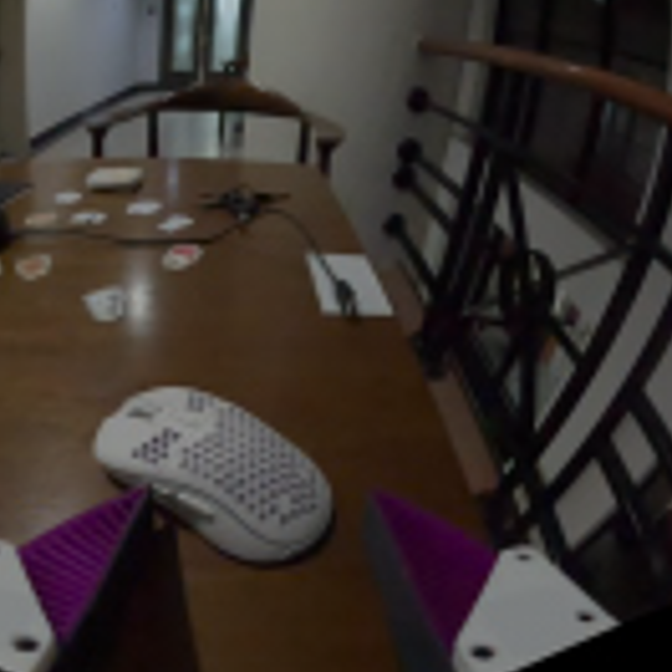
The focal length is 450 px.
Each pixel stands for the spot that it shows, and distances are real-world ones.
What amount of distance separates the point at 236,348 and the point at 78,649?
0.804 ft

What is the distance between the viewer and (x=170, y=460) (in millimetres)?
176

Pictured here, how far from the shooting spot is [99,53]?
3.841 meters

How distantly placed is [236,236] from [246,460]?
30.3cm

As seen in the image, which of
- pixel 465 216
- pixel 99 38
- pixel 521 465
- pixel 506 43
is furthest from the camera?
pixel 506 43

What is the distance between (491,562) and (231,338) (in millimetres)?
244

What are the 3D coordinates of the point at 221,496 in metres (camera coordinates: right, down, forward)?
(-0.046, 0.067, 0.173)

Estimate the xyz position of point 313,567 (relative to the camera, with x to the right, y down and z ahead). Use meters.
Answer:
(-0.007, 0.106, 0.186)

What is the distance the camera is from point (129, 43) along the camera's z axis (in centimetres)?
475.1

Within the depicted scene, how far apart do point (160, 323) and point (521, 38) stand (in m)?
5.567

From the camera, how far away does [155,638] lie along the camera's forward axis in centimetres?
13.9

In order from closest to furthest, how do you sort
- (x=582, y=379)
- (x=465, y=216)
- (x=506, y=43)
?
1. (x=582, y=379)
2. (x=465, y=216)
3. (x=506, y=43)

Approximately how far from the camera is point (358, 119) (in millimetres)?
1374

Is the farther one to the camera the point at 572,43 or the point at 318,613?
the point at 572,43

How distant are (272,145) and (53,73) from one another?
10.144ft

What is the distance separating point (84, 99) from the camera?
12.469 ft

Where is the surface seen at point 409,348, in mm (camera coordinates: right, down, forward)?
(57, 10, 340)

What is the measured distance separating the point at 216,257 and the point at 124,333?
0.137 metres

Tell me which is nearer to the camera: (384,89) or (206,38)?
(384,89)

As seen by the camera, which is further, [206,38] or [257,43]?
[206,38]

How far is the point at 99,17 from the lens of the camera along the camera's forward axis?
350.0cm

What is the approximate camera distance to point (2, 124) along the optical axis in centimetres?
252.9

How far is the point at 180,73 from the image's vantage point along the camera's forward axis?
544.1 cm
